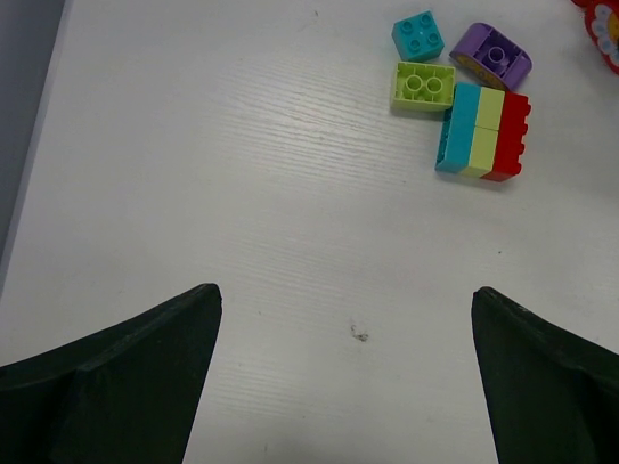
Q1. Would pushing the small teal brick seen at (x=417, y=40) toward the gripper mean moving it leftward in the camera's view?
A1. yes

Q2. Would swinging the camera right bring the purple brick seen at (x=498, y=63) closer to the middle of the image?
A2. yes

